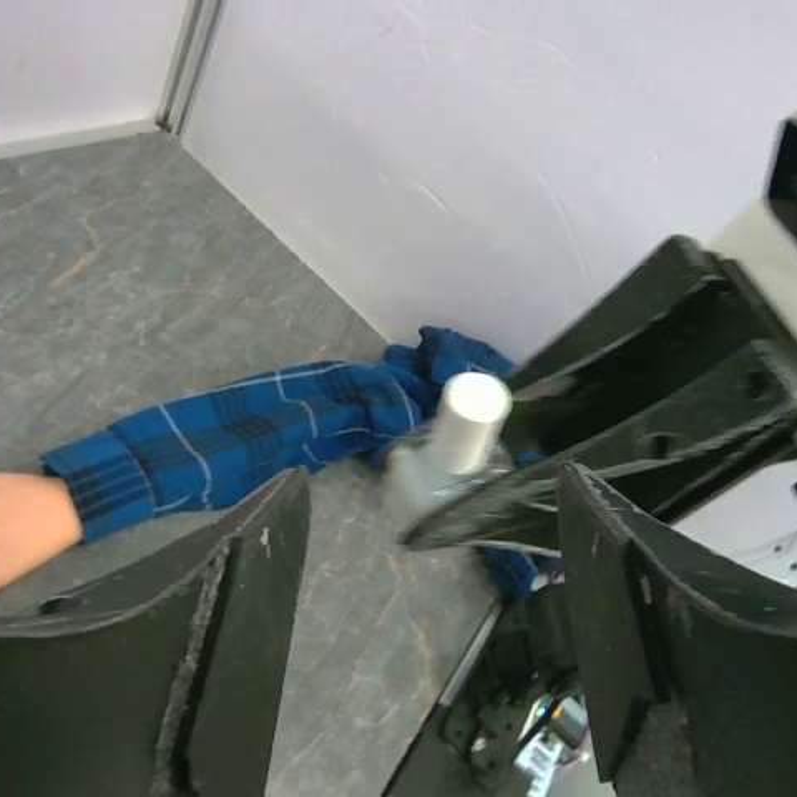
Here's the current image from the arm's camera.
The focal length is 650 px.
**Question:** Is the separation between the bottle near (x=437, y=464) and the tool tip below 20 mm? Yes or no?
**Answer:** No

